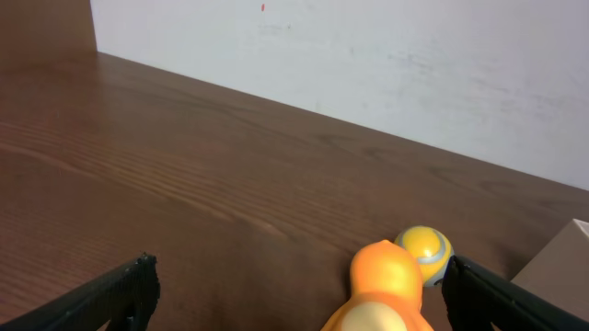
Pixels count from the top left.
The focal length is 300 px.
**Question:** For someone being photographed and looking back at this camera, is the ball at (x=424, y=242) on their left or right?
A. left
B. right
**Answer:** A. left

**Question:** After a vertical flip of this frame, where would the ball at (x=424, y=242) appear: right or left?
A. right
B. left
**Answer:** A. right

